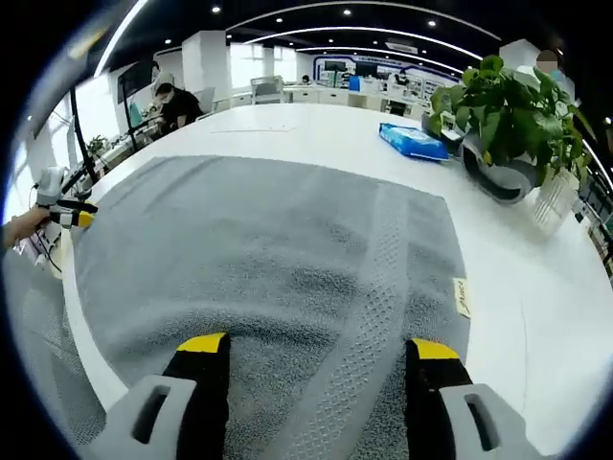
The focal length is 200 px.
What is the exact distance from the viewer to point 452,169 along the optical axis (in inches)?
12.70

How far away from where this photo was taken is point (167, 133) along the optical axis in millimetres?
1503

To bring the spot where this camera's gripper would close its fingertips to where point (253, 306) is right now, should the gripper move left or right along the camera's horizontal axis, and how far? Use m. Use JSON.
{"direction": "left", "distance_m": 0.050}

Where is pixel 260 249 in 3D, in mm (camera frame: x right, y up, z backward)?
(-43, -4, -154)

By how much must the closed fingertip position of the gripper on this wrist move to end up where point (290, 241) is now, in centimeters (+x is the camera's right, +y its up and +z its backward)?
(-3.2, 5.8, -4.1)

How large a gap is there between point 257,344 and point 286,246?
7.9cm

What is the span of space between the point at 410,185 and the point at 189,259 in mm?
284

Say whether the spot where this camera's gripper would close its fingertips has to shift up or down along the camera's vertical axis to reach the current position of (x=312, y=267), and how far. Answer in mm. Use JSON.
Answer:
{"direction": "up", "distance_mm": 39}

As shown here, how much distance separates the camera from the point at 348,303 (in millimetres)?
123

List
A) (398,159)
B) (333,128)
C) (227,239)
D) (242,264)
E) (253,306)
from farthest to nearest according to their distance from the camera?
(333,128) → (398,159) → (227,239) → (242,264) → (253,306)

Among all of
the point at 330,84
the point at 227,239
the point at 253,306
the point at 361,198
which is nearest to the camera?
the point at 253,306

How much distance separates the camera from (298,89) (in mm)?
2169

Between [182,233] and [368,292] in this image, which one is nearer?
[368,292]

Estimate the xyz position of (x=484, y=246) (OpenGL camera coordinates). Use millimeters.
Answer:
(193, -2, -172)

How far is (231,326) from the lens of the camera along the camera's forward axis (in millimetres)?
108

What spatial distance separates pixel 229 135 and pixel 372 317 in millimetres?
555

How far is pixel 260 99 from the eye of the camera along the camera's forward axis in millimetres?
2196

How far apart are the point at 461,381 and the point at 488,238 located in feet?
0.691

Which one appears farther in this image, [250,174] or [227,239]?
[250,174]

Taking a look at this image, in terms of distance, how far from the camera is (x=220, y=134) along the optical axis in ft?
1.588

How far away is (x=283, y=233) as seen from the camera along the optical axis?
0.178m

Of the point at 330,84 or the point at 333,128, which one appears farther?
the point at 330,84

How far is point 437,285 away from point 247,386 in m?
0.144

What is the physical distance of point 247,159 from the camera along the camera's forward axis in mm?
313

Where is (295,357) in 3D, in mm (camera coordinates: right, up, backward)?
(-11, -62, -98)

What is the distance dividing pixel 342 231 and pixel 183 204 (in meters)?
0.207

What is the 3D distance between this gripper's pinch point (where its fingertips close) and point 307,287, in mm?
32
